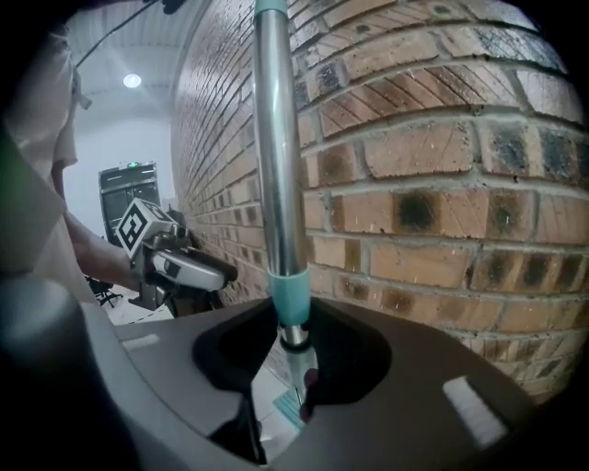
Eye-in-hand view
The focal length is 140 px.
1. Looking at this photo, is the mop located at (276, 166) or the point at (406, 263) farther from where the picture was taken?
the point at (406, 263)
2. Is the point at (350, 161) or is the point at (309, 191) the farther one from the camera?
the point at (309, 191)
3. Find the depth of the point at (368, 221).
~15.2cm
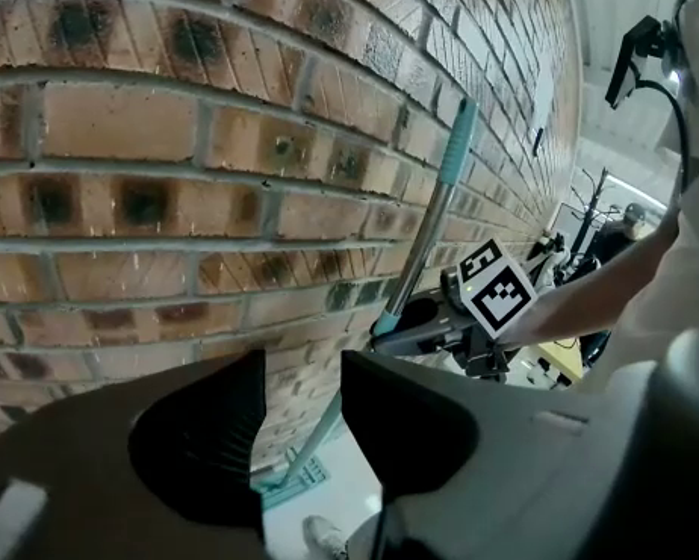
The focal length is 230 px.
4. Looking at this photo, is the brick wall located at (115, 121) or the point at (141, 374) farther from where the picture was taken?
the point at (141, 374)
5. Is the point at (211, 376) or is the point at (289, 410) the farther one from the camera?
the point at (289, 410)
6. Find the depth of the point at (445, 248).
~49.9cm
